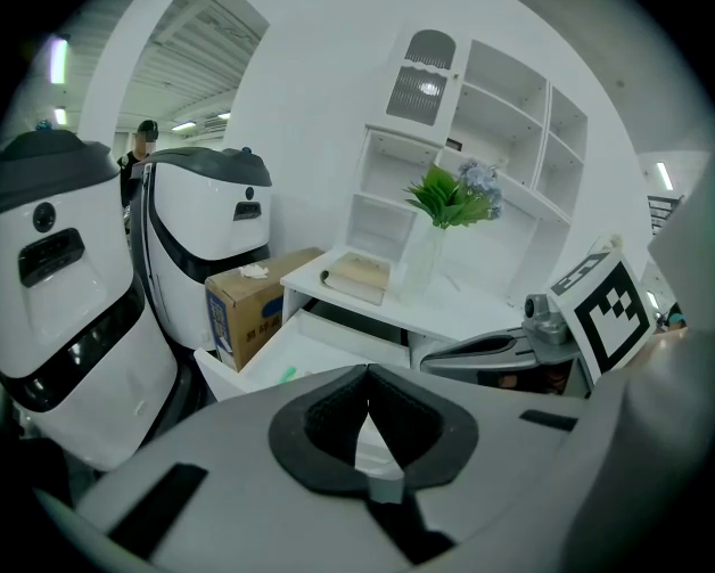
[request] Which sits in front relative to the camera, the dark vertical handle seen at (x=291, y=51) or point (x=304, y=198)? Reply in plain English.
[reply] This photo doesn't show any dark vertical handle.
